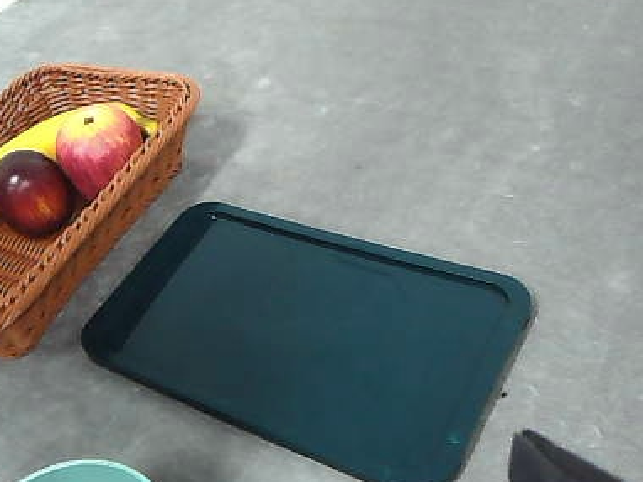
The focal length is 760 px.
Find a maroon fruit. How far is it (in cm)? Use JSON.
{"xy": [29, 189], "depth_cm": 57.3}
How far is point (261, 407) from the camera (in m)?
0.463
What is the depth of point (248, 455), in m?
0.446
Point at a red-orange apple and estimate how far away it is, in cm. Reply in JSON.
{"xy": [98, 147], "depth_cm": 57.1}
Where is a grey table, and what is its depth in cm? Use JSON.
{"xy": [623, 176], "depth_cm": 53.5}
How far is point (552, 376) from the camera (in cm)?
43.7
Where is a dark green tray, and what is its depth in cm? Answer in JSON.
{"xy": [310, 346], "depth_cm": 48.7}
